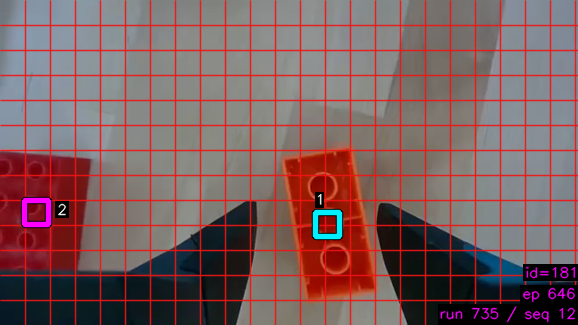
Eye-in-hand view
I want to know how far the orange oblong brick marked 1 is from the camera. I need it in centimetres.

Approximately 12.7 cm.

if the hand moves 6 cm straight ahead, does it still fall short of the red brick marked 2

No.

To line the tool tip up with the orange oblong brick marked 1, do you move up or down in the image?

Down.

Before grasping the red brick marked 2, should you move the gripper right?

No.

